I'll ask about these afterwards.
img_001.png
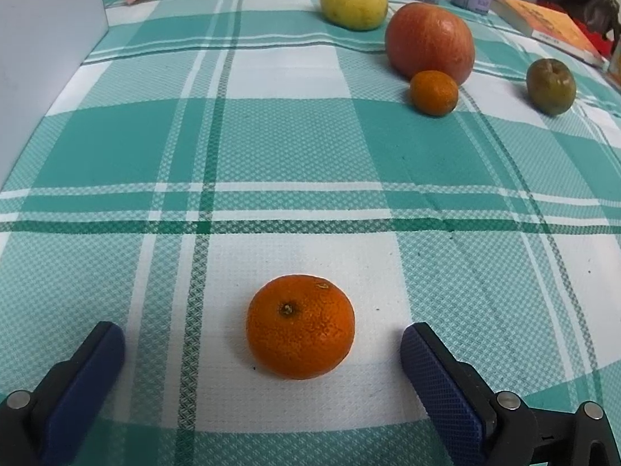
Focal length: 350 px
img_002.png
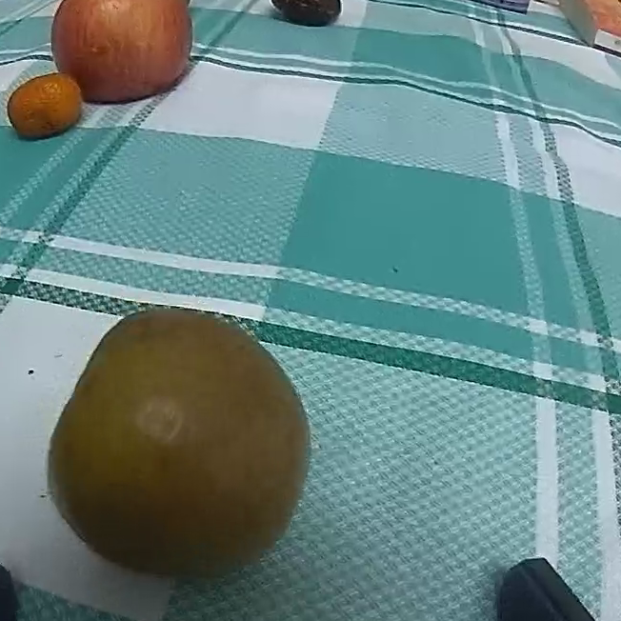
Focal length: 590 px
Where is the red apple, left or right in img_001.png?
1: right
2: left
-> 1
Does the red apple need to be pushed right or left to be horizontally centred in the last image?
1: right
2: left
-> 1
